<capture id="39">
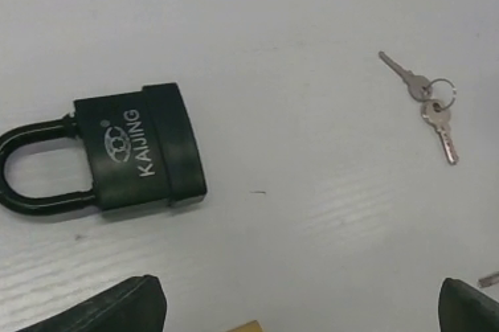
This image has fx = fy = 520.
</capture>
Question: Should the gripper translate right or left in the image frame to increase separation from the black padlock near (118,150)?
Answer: right

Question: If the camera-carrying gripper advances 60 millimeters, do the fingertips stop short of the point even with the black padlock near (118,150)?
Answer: Yes

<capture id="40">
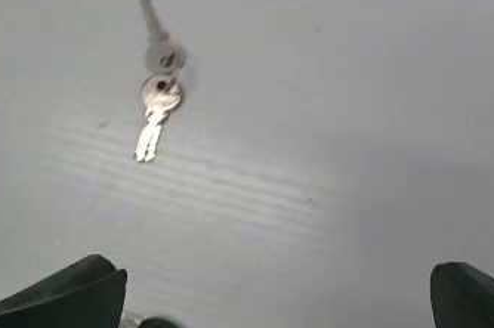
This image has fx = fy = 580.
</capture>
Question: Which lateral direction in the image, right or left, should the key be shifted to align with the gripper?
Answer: right

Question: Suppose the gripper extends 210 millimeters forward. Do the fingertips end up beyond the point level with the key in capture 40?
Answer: Yes

